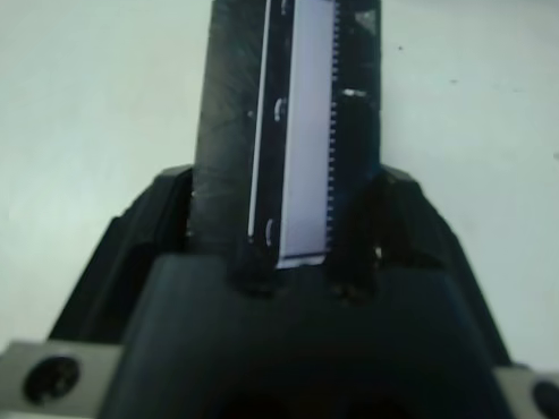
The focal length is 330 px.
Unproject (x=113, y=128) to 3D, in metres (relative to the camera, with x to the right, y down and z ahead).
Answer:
(-0.071, -0.035, 0.143)

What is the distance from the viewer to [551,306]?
126mm

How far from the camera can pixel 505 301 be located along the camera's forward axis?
0.12m

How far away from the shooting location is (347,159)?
3.97 inches

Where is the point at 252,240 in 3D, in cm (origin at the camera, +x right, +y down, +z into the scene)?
(-0.7, 0.9, 9.2)

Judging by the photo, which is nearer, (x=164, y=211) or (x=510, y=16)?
(x=164, y=211)

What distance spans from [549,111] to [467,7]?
0.241 ft

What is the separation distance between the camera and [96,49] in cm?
15.7

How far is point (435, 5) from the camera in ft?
0.58

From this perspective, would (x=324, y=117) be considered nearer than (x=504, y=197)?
Yes

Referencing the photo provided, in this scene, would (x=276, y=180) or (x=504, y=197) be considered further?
(x=504, y=197)

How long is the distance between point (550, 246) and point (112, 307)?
15.9 cm

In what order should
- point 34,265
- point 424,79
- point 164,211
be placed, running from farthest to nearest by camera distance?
point 424,79, point 34,265, point 164,211

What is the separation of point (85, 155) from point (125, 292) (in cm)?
9.1

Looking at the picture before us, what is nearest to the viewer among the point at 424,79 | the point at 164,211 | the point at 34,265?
the point at 164,211

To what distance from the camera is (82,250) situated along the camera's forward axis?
0.399 feet

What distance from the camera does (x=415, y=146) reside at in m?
0.14

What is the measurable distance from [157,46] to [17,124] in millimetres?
70

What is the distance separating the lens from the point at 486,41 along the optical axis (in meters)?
0.17

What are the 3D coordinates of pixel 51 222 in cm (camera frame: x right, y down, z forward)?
(-8.3, 0.5, 12.2)

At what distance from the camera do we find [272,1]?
109mm

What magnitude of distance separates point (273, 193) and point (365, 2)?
7.5cm

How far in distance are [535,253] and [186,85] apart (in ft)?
0.55
